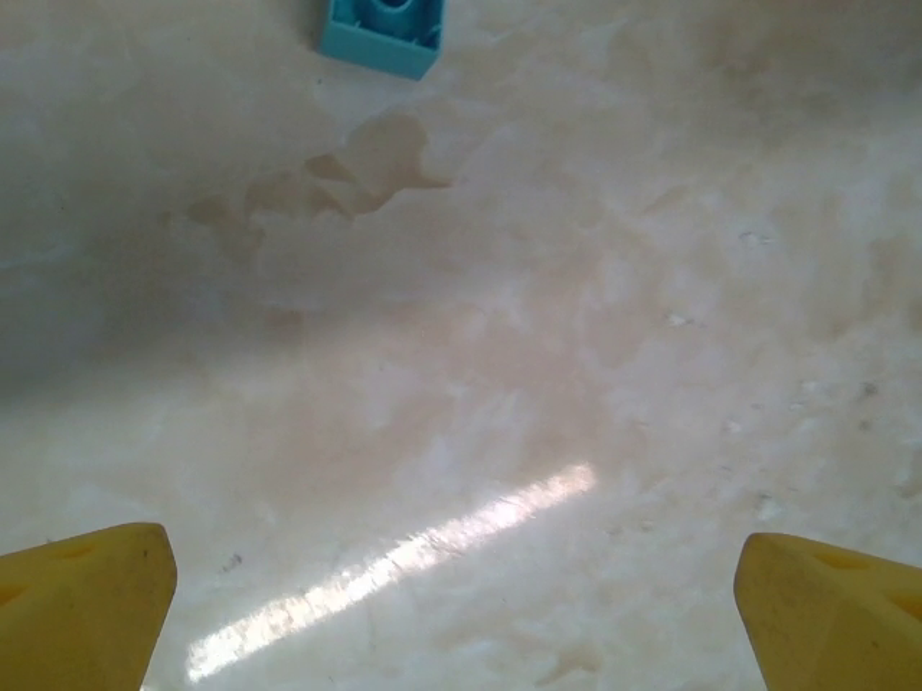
How far does the hand have to reach forward to get level with the blue lego seen at 382,32? No need to be exact. Tell me briefly.

11 cm forward.

Are you pointing at the blue lego seen at 382,32 closely enough that the miss is under 5 cm? Return a boolean.

false

